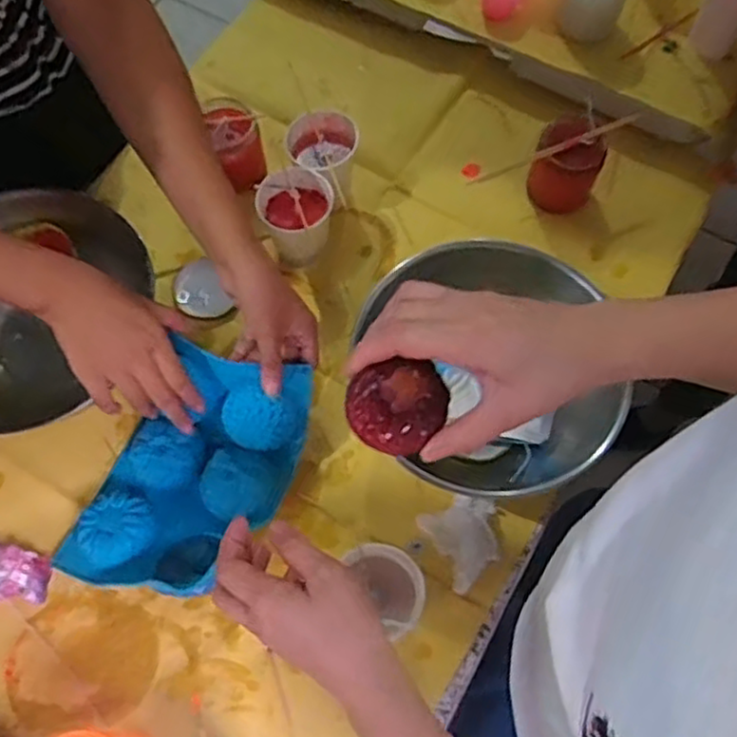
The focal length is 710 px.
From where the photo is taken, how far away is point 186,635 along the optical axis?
0.615 m

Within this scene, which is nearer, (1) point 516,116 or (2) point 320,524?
(2) point 320,524

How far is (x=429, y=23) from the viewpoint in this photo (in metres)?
0.848

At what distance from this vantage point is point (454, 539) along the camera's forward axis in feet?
2.057

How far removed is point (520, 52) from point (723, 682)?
717 mm

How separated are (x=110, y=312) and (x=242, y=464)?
0.561ft

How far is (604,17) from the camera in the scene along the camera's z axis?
768mm

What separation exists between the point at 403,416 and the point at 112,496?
1.082 feet

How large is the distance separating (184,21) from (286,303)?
152.1 centimetres

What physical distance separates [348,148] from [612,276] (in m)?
0.305

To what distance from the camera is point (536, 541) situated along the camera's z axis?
0.636 m

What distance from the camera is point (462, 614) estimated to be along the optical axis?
24.35 inches

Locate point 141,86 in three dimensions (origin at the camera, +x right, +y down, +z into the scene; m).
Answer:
(-0.177, -0.219, 0.554)

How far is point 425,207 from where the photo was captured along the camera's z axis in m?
0.768

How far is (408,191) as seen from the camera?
0.780 m

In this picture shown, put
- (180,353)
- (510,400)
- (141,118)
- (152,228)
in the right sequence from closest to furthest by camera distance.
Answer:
(510,400), (141,118), (180,353), (152,228)

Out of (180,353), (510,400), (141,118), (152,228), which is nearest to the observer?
(510,400)

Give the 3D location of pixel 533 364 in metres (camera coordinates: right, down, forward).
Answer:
(0.092, -0.002, 0.398)

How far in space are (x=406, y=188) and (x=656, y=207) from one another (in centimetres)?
27.3

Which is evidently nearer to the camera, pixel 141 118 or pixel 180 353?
pixel 141 118

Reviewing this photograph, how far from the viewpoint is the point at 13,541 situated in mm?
647

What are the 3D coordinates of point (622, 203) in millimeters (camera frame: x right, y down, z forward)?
(275, -179, 774)
